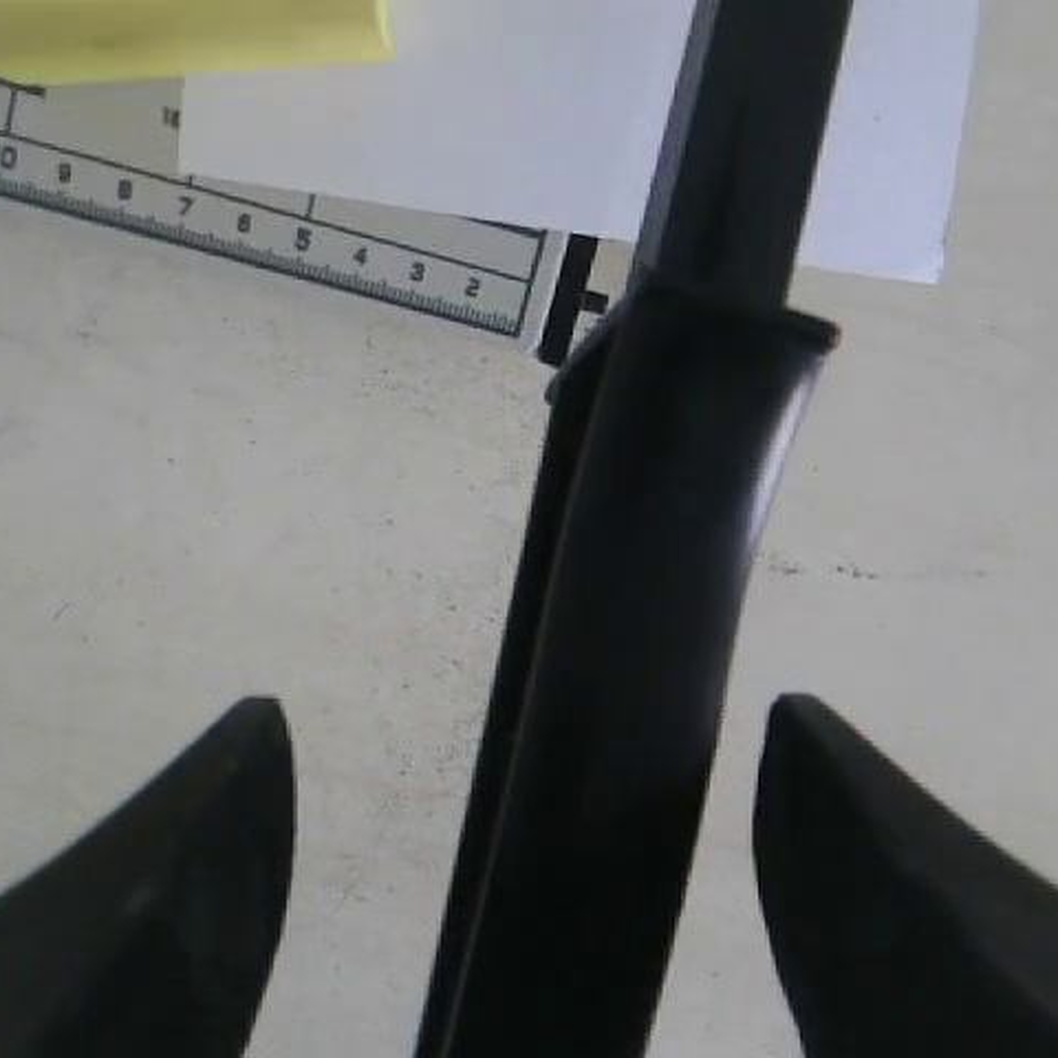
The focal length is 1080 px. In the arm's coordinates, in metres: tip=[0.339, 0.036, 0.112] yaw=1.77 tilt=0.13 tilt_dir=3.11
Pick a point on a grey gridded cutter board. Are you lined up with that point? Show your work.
Grey gridded cutter board: pixel (84, 153)
Spot straight below the gripper: (529, 770)
Gap right in the image ≈ -0.072 m
Gap up in the image ≈ 0.069 m
Image right, in the arm's axes = (cos(yaw), sin(yaw)) = (cos(1.77), sin(1.77)) = (-0.198, 0.980)
Image up, in the arm's axes = (-sin(yaw), cos(yaw)) = (-0.980, -0.198)
Move = gap right · image right + gap up · image up = -0.072 · (-0.198, 0.980) + 0.069 · (-0.980, -0.198) = (-0.053, -0.084) m
Target = tip + move = (0.339, 0.036) + (-0.053, -0.084) = (0.286, -0.048) m
Length of the move = √((-0.053)² + (-0.084)²) = 0.099 m
Lined up (within 0.02 m)? 0.099 ≥ 0.02, so no
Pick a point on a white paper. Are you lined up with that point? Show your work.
White paper: pixel (516, 111)
Spot straight below the gripper: (529, 770)
Gap right in the image ≈ 0.000 m
Gap up in the image ≈ 0.077 m
Image right, in the arm's axes = (cos(yaw), sin(yaw)) = (cos(1.77), sin(1.77)) = (-0.198, 0.980)
Image up, in the arm's axes = (-sin(yaw), cos(yaw)) = (-0.980, -0.198)
Move = gap right · image right + gap up · image up = 0.000 · (-0.198, 0.980) + 0.077 · (-0.980, -0.198) = (-0.075, -0.015) m
Target = tip + move = (0.339, 0.036) + (-0.075, -0.015) = (0.264, 0.021) m
Length of the move = √((-0.075)² + (-0.015)²) = 0.076 m
Lined up (within 0.02 m)? 0.076 ≥ 0.02, so no
